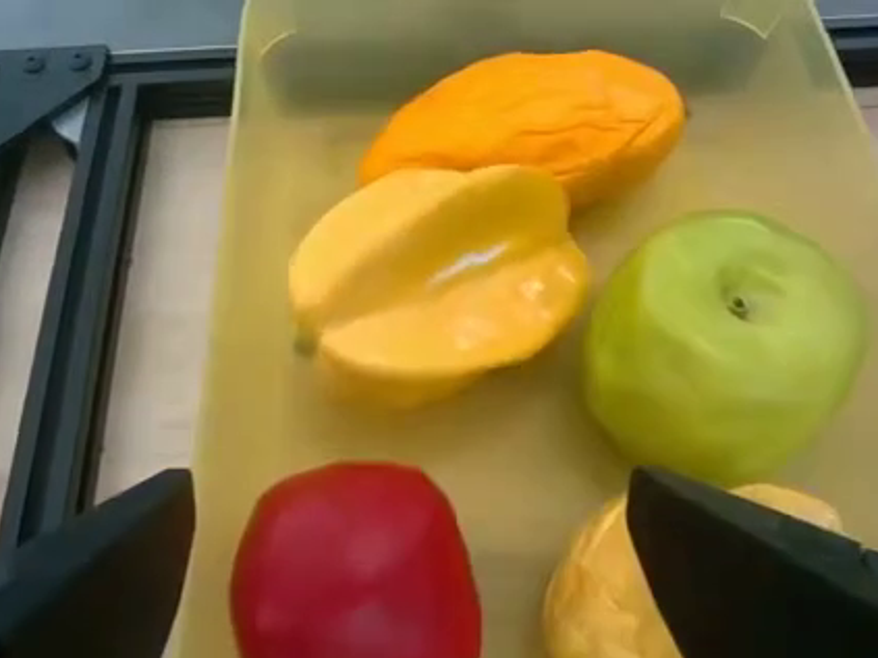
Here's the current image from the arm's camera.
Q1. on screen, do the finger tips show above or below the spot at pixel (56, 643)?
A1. The finger tips appear above the spot at pixel (56, 643) in the image.

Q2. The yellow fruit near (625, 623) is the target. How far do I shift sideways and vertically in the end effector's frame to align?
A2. The in-plane displacement from the gripper axis to the yellow fruit near (625, 623) amounts to 5.0 cm to the right and 4.9 cm down.

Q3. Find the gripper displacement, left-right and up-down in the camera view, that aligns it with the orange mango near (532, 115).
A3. The horizontal and vertical correction to target the orange mango near (532, 115) is 4.7 cm to the right and 6.2 cm up.

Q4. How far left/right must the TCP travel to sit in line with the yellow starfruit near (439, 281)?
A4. Relative to the jaws, the side-to-side position of the yellow starfruit near (439, 281) is 1.3 cm to the right.

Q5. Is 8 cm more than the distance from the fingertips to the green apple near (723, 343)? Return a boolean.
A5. false

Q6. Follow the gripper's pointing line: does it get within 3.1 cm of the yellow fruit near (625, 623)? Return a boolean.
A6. false

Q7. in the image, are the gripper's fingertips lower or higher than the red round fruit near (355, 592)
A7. In the image, the gripper's fingertips appear higher than the red round fruit near (355, 592).

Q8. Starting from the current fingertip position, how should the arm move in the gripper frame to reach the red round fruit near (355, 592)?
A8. I can touch the red round fruit near (355, 592) with my fingertips by moving 1.1 cm to the left, 4.3 cm down and 3.2 cm forward.

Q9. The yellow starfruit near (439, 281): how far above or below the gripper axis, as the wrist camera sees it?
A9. The gripper-frame vertical offset from the gripper line to the yellow starfruit near (439, 281) comes out to 1.5 cm up.

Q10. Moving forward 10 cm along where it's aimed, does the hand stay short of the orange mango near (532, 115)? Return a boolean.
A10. true

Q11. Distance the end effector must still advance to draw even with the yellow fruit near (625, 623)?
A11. The forward offset of the yellow fruit near (625, 623) from the gripper's fingertips along the approach axis is 2.8 cm.

